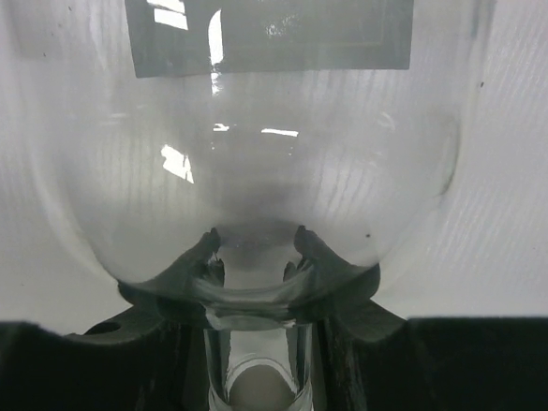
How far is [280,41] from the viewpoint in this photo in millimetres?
125

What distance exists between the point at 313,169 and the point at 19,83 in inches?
4.22

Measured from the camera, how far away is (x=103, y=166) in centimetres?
14.3

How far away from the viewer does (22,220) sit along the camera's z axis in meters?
0.143

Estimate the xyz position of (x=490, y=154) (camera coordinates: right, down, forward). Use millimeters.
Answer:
(83, -20, 140)

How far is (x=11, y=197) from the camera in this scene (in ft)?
0.456

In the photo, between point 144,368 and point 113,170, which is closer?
point 144,368

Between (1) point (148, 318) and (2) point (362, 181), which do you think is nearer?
(1) point (148, 318)

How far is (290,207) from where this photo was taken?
147 mm

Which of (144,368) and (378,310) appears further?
(378,310)

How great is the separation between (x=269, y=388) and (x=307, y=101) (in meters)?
0.108

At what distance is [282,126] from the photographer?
0.438 ft

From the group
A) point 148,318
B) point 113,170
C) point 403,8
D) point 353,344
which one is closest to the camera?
point 353,344

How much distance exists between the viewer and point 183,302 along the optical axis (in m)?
0.092

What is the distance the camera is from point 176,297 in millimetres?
95

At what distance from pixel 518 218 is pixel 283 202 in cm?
9.8

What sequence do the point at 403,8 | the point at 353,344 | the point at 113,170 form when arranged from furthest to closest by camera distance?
the point at 113,170 > the point at 403,8 > the point at 353,344

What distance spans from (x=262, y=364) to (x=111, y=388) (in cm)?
9.7

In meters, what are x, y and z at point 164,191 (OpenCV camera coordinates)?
(-0.044, -0.006, 0.147)

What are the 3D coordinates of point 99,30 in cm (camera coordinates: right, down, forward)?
(-5.9, -5.9, 12.3)

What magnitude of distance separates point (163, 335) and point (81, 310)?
110 mm

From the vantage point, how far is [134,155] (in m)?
0.142
